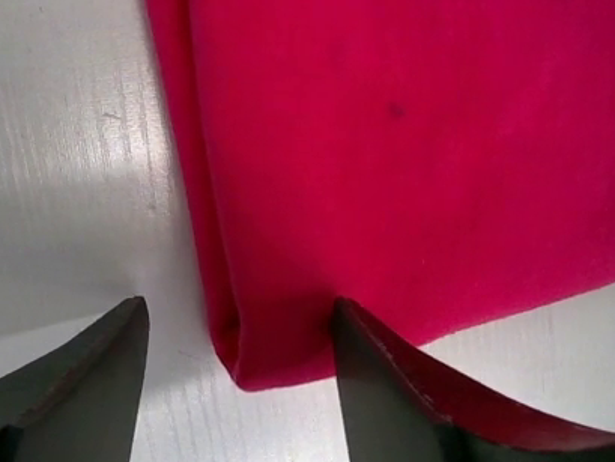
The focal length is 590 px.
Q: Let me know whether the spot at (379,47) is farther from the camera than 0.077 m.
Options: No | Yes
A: Yes
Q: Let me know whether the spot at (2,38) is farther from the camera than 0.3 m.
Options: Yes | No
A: No
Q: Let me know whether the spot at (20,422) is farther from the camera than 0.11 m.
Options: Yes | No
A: No
